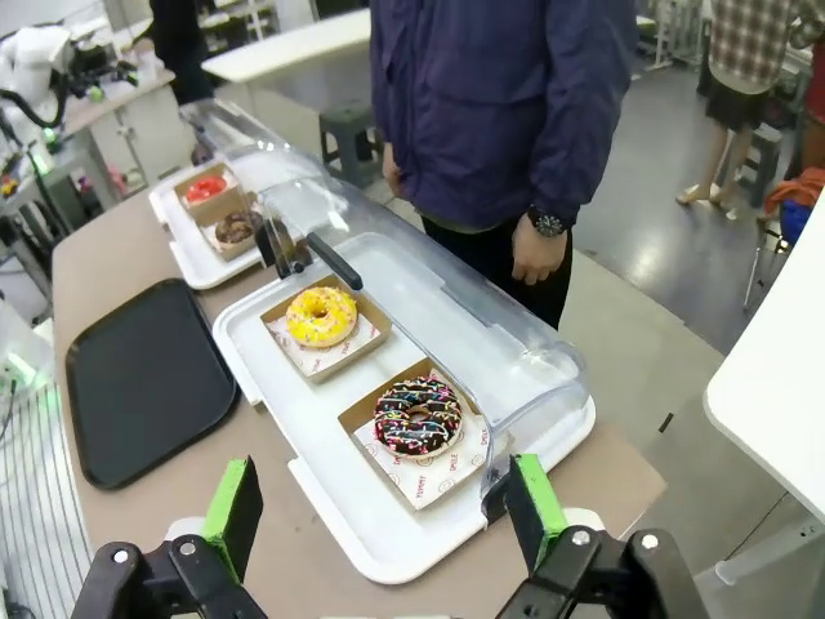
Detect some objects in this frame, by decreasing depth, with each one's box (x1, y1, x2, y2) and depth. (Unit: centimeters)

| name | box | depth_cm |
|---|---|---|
| green plastic stool | [320, 101, 383, 188] | 245.4 |
| white table | [202, 9, 371, 83] | 146.9 |
| red donut | [186, 177, 227, 202] | 90.0 |
| cardboard box | [174, 162, 245, 226] | 85.4 |
| chocolate donut | [215, 210, 263, 244] | 78.4 |
| white tray | [150, 151, 318, 290] | 75.7 |
| cardboard box | [195, 192, 264, 262] | 75.1 |
| black wristwatch | [527, 205, 570, 239] | 70.0 |
| yellow donut | [286, 288, 357, 348] | 62.9 |
| cardboard box | [260, 275, 392, 383] | 61.9 |
| black tray | [66, 279, 240, 489] | 60.7 |
| chocolate donut | [374, 378, 461, 459] | 49.0 |
| white table | [697, 195, 825, 589] | 47.8 |
| cardboard box | [339, 359, 490, 511] | 46.8 |
| white tray | [213, 233, 596, 584] | 42.9 |

